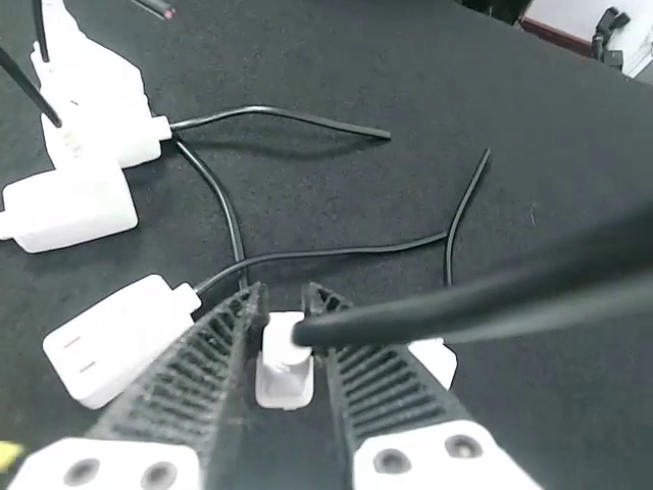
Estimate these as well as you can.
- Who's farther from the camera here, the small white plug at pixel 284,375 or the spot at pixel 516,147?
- The spot at pixel 516,147.
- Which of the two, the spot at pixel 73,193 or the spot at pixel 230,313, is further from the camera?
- The spot at pixel 73,193.
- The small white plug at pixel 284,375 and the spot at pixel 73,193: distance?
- 135 mm.
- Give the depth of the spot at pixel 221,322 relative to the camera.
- 111 mm.
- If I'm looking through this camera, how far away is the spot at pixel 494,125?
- 286 mm.
